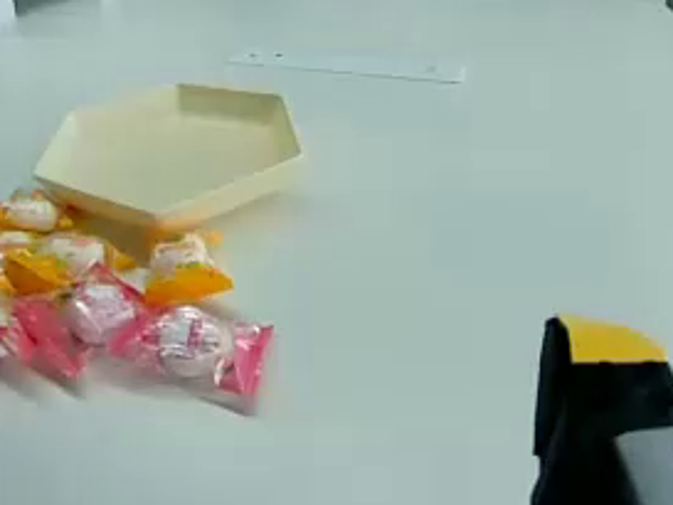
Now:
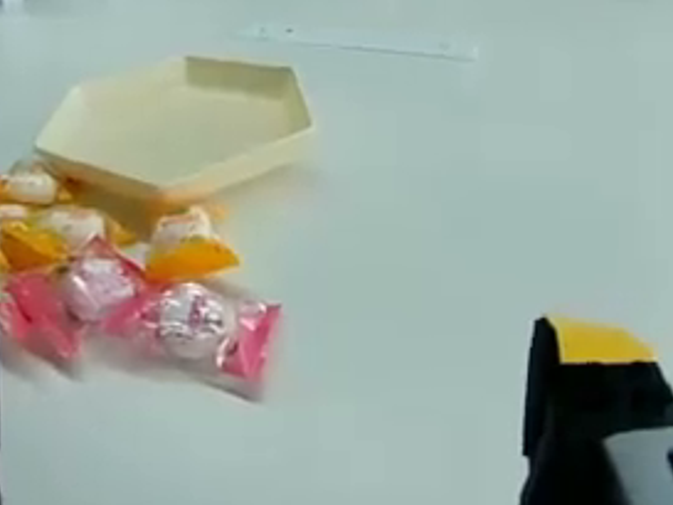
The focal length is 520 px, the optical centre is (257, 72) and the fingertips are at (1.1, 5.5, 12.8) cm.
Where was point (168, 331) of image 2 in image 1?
[168, 352]
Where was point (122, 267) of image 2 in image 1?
[123, 292]
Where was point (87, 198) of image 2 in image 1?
[87, 225]
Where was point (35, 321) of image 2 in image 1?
[41, 343]
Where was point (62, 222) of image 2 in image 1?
[64, 249]
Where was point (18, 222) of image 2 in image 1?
[22, 249]
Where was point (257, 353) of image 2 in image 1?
[252, 371]
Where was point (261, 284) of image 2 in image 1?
[254, 306]
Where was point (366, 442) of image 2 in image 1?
[358, 454]
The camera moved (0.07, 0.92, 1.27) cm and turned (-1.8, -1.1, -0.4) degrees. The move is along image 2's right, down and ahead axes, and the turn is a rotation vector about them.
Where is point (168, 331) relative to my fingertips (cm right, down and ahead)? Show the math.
In image 1: (168, 352)
Lens distortion: too large to triangulate
Depth ~ 20.7 cm
Right of the camera ~ -3.9 cm
Down from the camera ~ 11.5 cm
From the fingertips = (right, down, depth) - fingertips = (-3.9, 11.5, 20.7) - (1.1, 5.5, 12.8) = (-5.0, 6.0, 7.9) cm
Would the fingertips close on that exact spot? no
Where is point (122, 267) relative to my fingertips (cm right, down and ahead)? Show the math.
In image 1: (123, 292)
Lens distortion: too large to triangulate
Depth ~ 24.4 cm
Right of the camera ~ -6.9 cm
Down from the camera ~ 9.9 cm
From the fingertips = (right, down, depth) - fingertips = (-6.9, 9.9, 24.4) - (1.1, 5.5, 12.8) = (-8.0, 4.4, 11.6) cm
Would the fingertips close on that exact spot? no
